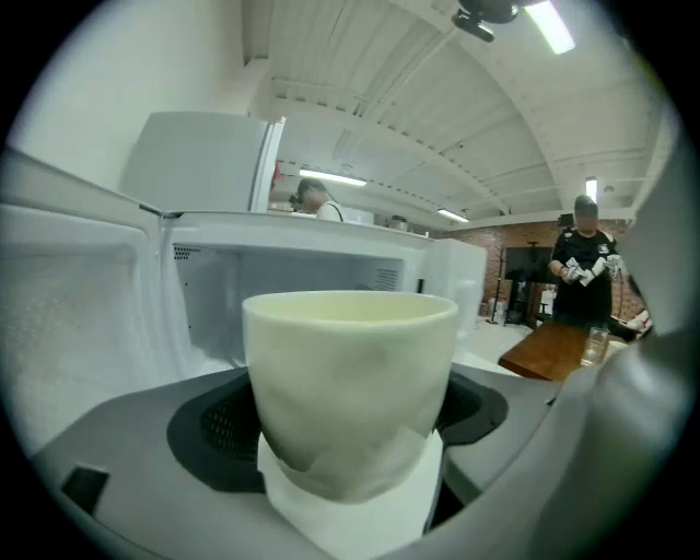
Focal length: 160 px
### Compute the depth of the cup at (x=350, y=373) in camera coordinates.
1.8 inches

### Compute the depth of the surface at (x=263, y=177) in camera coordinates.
18.2 inches

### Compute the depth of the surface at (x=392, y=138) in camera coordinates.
75.1 inches

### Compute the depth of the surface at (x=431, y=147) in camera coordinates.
81.0 inches

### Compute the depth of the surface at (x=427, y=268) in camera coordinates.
8.8 inches

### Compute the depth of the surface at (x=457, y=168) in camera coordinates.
93.6 inches

